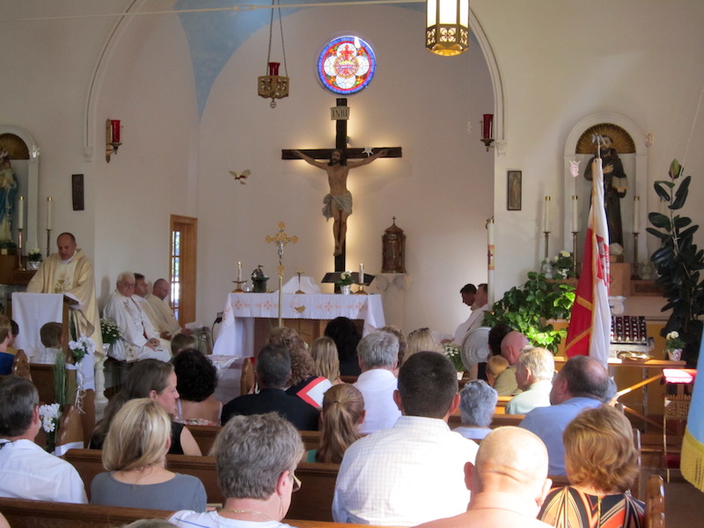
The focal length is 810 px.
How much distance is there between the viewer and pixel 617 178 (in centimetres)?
809

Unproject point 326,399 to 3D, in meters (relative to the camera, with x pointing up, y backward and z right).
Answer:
(-0.57, -3.39, -0.11)

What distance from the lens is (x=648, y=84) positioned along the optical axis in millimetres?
8195

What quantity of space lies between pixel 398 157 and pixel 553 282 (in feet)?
14.6

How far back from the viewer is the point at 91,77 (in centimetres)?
948

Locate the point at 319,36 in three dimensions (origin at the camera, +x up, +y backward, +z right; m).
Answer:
(3.46, -12.30, -0.49)

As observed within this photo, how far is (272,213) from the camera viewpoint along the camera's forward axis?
1256 cm

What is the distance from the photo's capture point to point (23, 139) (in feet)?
31.5

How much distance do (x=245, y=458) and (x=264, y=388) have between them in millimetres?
1909

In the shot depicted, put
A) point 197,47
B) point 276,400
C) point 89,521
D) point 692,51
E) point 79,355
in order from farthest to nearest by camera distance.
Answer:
point 197,47
point 692,51
point 79,355
point 276,400
point 89,521

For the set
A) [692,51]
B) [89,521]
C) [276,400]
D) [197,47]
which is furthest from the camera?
[197,47]

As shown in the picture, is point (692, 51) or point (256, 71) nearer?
point (692, 51)

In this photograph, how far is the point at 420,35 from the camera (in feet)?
39.3

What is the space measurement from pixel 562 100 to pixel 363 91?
176 inches

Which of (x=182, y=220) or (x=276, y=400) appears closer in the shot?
(x=276, y=400)

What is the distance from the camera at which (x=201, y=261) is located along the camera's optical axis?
1273cm

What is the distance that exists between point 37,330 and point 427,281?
19.2 ft

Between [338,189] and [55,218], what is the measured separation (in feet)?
13.3

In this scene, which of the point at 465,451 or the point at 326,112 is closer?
the point at 465,451

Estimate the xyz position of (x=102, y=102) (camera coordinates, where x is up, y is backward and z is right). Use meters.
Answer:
(1.92, -9.59, -2.96)

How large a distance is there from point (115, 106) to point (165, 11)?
63.0 inches

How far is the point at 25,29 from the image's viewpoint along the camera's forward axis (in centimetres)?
966

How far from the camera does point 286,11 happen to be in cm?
1234
